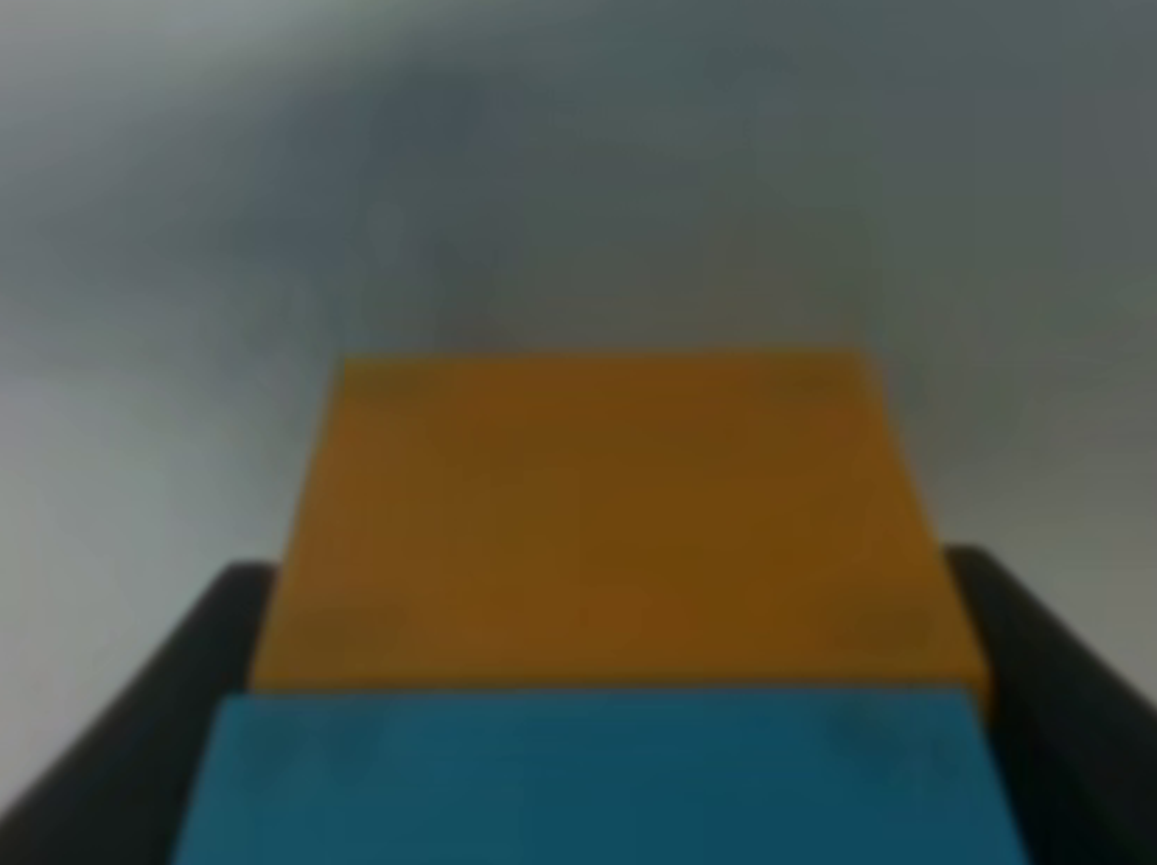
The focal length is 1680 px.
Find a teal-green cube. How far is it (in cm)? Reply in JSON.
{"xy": [514, 790], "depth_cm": 8.7}
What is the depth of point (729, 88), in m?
0.137
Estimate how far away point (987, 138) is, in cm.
13.8
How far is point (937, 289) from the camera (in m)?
0.141
